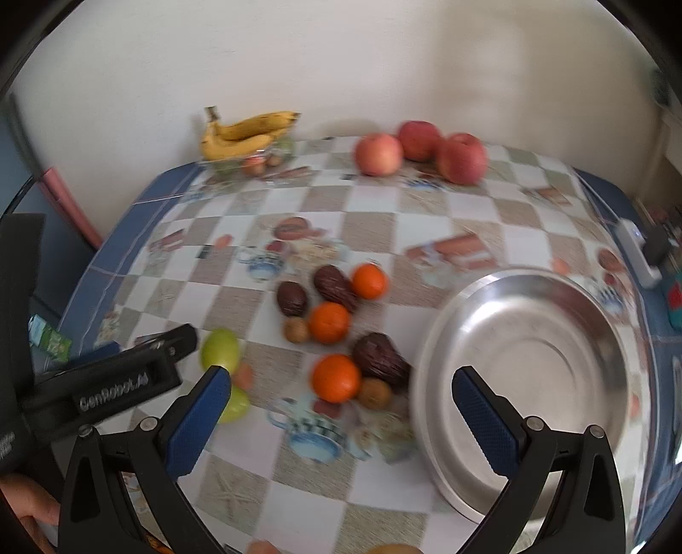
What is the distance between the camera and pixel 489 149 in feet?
1.159

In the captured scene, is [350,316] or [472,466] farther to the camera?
[350,316]

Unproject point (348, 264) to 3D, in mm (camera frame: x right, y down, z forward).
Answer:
(9, -30, 271)

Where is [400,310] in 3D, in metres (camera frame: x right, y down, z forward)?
(0.056, 0.016, 0.234)

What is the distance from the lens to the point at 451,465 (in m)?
0.144

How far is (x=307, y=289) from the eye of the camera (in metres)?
0.263

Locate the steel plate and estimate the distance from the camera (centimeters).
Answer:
(529,379), 17.4 centimeters

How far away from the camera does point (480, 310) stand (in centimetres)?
20.7

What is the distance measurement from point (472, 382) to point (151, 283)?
40.8 cm

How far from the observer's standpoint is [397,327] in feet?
0.741

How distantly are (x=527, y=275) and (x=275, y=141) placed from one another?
1.364 ft

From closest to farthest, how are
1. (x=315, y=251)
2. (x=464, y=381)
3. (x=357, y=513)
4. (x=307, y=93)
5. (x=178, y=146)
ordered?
(x=464, y=381), (x=357, y=513), (x=315, y=251), (x=307, y=93), (x=178, y=146)

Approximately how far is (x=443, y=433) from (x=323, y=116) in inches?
20.65

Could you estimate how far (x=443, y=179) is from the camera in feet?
1.076

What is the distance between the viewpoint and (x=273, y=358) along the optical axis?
22.8 centimetres

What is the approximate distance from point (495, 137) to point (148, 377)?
1.866ft

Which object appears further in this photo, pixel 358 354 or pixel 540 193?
pixel 540 193

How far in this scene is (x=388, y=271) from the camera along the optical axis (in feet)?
0.847
